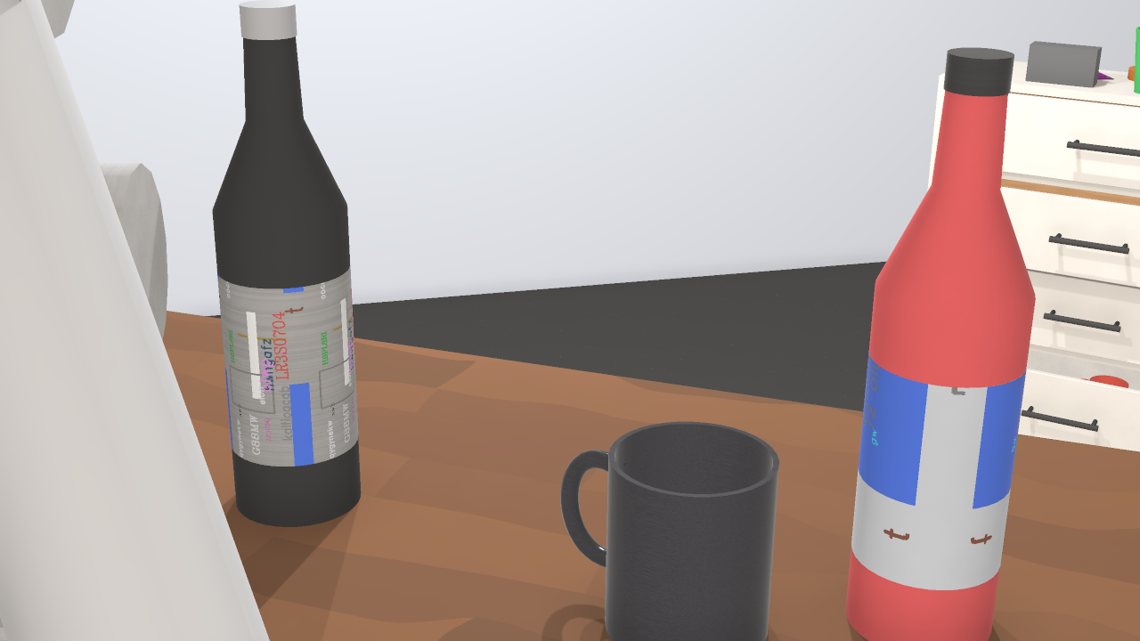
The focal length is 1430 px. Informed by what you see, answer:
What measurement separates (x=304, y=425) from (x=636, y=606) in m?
0.233

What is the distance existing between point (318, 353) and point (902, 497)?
33.5 centimetres

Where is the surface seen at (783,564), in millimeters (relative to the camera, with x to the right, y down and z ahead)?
(121, 139, 813)

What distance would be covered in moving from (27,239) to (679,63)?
3.397 metres

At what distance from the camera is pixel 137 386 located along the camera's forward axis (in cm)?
46.8

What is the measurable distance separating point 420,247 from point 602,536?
9.704 ft

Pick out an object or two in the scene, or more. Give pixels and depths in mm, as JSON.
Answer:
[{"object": "bottle", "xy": [944, 385], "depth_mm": 675}]

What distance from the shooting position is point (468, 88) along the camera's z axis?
3640 millimetres

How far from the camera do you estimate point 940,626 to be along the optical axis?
0.720 m

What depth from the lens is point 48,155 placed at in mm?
479

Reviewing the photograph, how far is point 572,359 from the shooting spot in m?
3.417

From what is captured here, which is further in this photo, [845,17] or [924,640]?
[845,17]

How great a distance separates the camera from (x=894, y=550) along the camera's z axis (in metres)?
0.715

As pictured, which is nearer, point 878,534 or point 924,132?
point 878,534

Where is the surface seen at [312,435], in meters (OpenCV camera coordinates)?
(-0.150, 0.067, 0.831)

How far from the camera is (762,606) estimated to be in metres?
0.725

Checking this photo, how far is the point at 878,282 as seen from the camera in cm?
69.8

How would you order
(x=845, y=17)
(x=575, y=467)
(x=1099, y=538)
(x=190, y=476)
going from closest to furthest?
(x=190, y=476) → (x=575, y=467) → (x=1099, y=538) → (x=845, y=17)
